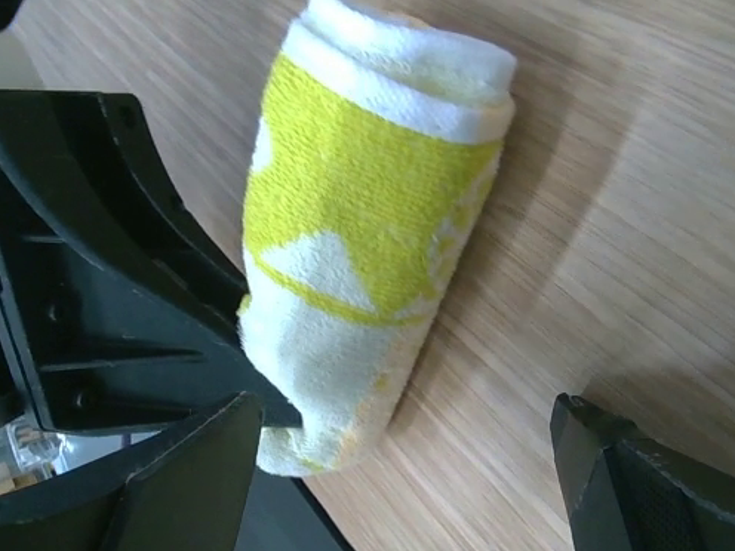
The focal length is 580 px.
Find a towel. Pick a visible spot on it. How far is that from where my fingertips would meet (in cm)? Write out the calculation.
Where the fingertips would meet: at (403, 413), depth ≈ 14.9 cm
Towel: at (387, 110), depth ≈ 11.9 cm
Forward = object depth - fingertip depth = 11.9 - 14.9 = -3.0 cm
Right of the fingertips ≈ -0.3 cm
Down from the fingertips ≈ -6.6 cm
Total distance = √(forward² + right² + down²) = √((-3.0)² + (-0.3)² + (-6.6)²) = 7.3 cm
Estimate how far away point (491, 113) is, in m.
0.124
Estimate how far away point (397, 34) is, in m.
0.116
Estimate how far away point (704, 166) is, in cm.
11.3
